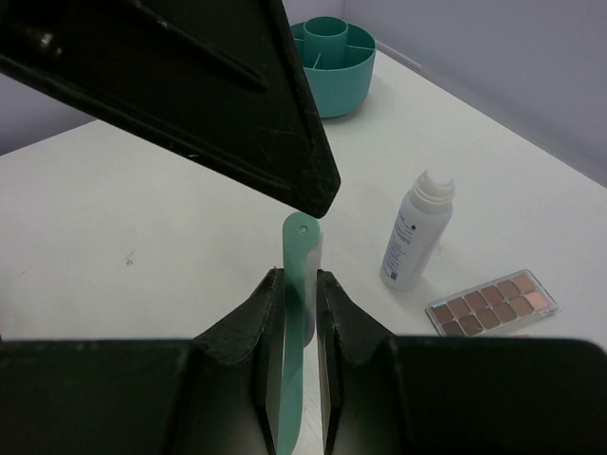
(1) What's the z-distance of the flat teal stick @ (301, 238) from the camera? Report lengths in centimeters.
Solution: 15.0
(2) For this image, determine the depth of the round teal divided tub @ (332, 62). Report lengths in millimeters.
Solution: 531
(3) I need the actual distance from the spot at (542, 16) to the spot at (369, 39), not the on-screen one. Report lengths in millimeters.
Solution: 232
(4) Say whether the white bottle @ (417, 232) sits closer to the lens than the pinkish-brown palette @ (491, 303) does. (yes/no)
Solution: yes
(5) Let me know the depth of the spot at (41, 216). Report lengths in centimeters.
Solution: 46.7
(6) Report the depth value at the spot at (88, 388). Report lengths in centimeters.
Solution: 3.1
